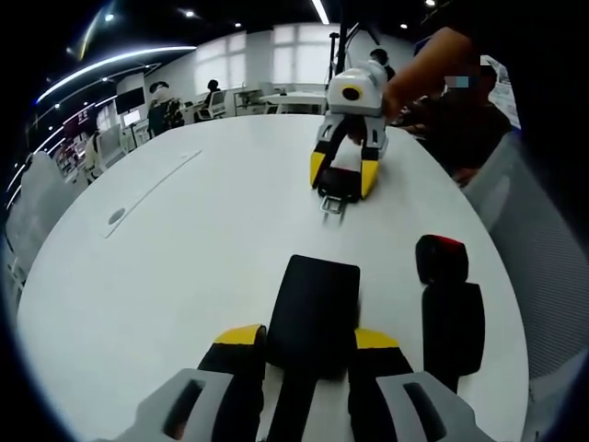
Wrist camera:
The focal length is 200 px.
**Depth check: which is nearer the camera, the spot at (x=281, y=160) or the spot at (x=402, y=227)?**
The spot at (x=402, y=227).

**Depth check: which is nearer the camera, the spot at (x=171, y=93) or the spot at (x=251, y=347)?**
The spot at (x=251, y=347).

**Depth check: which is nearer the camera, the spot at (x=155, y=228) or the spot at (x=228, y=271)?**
The spot at (x=228, y=271).

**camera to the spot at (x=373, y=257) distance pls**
18 cm.

